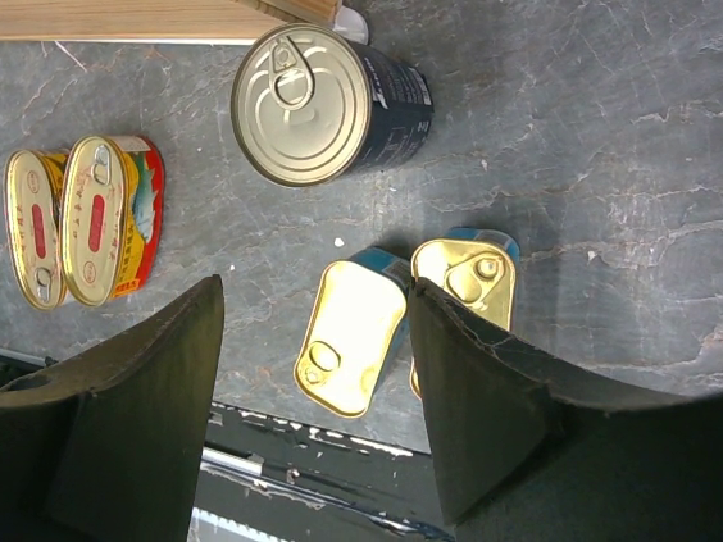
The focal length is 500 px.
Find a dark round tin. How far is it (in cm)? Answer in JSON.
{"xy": [321, 108], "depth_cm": 22.7}
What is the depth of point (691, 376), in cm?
27.1
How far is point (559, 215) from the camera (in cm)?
28.6
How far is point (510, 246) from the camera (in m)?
0.280
